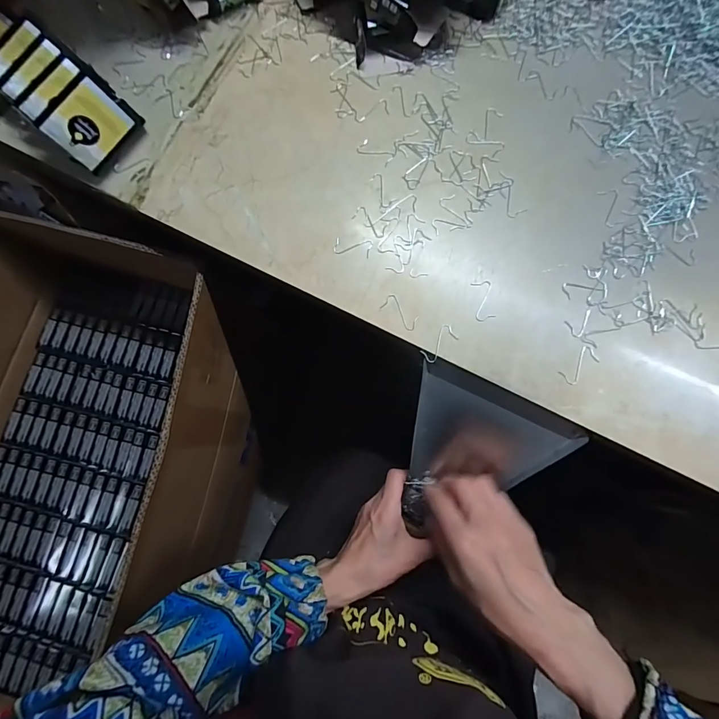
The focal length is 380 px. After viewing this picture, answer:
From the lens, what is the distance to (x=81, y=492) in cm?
54.8

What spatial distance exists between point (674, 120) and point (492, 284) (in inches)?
8.98

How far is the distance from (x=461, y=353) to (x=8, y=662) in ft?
2.35

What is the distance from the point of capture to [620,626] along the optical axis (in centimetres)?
70.5

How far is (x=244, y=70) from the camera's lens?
0.38m

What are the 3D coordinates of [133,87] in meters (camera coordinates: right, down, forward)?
(-0.232, -0.278, 0.385)

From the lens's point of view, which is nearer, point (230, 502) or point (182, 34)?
point (182, 34)

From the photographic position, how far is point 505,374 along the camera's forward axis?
1.031ft

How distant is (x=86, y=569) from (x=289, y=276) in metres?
0.53

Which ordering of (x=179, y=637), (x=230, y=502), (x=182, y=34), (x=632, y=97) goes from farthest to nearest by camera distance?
(x=230, y=502) → (x=182, y=34) → (x=632, y=97) → (x=179, y=637)

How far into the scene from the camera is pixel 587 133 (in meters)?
0.35

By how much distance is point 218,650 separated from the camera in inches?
11.64

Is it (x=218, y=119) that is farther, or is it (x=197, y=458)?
(x=197, y=458)

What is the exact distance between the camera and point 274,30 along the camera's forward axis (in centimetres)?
38.7

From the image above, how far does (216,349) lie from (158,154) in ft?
0.68

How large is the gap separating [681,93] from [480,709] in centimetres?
51.8

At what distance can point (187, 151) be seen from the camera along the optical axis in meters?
0.37

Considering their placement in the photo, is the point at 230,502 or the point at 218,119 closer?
the point at 218,119

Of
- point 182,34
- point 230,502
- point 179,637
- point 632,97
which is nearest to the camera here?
point 179,637

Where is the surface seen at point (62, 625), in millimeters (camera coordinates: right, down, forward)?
(-407, 365, 516)

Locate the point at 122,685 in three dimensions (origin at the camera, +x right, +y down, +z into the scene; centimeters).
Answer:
(-16.4, 22.6, 26.0)

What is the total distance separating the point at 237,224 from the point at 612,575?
866 mm

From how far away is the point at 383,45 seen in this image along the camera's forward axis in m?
0.37
